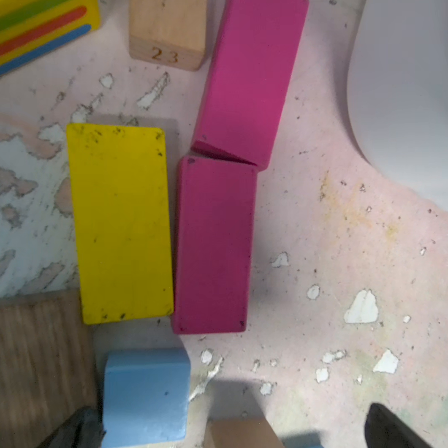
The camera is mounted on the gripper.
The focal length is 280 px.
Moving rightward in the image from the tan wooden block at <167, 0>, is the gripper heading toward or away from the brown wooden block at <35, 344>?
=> away from
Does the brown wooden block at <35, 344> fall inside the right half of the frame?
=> no
